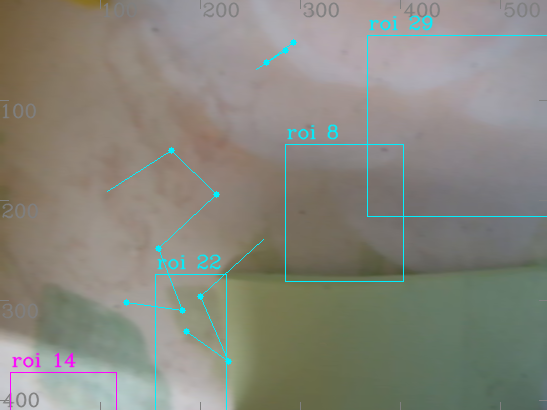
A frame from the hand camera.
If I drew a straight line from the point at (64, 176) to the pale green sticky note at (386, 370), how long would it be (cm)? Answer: 8.4
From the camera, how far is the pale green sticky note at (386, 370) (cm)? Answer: 7.4
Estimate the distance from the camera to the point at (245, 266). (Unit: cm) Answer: 9.2
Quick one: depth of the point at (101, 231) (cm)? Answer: 10.1
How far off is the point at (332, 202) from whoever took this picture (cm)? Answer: 8.4
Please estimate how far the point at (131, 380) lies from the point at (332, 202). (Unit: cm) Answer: 6.8
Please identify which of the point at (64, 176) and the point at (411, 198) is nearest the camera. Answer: point at (411, 198)
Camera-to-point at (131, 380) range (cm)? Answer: 10.6
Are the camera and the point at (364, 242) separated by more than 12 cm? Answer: no
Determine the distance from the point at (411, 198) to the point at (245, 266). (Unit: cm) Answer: 4.2
